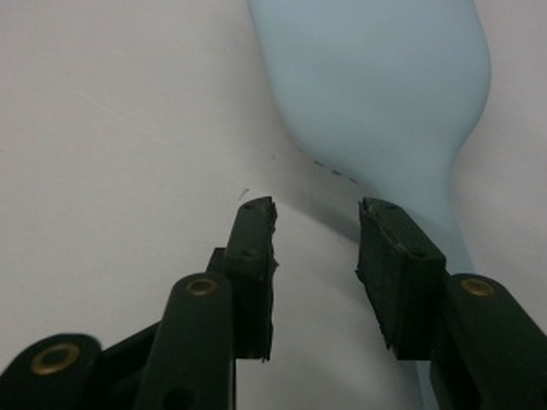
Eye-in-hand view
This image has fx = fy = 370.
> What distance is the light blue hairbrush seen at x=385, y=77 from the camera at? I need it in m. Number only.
0.090
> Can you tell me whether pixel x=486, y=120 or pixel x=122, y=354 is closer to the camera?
pixel x=122, y=354
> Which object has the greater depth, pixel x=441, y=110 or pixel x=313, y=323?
pixel x=313, y=323
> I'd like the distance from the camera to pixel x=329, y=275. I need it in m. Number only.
0.137
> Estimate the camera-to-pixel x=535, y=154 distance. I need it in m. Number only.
0.136
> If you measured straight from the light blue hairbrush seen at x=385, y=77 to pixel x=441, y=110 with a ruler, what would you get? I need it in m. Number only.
0.016
